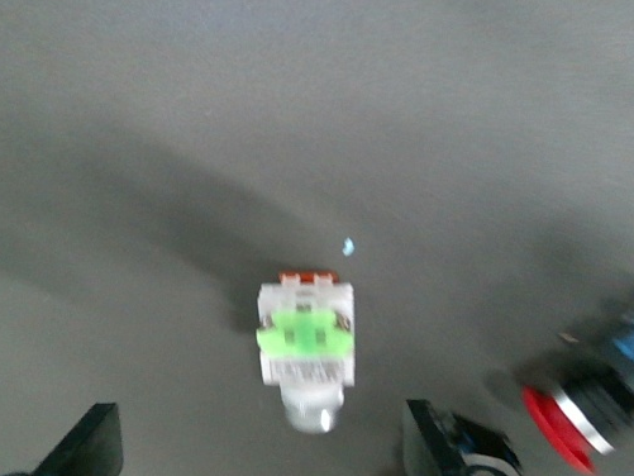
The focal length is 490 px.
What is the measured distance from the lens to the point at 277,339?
7.28 inches

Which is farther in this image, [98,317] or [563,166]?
[98,317]

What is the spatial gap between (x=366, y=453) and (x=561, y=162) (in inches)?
6.63

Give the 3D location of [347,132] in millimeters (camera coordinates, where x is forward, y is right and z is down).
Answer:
(178, 11, -38)

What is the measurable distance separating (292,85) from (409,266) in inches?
3.33

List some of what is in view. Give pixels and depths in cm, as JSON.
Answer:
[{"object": "green-faced button", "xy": [306, 351], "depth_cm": 18.6}]

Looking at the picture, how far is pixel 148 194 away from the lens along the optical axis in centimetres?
19.3

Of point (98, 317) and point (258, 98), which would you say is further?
point (98, 317)

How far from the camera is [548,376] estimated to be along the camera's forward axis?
223 millimetres

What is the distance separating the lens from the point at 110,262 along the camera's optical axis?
0.681 ft

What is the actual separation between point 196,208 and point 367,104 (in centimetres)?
7.7

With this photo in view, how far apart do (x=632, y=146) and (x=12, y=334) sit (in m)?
0.275

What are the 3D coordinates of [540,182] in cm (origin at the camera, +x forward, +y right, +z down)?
(18.3, 8.2, -2.0)

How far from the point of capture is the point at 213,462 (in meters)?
0.262

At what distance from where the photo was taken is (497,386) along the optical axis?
22.7cm

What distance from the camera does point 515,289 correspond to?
0.204 meters

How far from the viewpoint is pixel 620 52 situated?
163 millimetres

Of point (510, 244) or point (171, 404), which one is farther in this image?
point (171, 404)
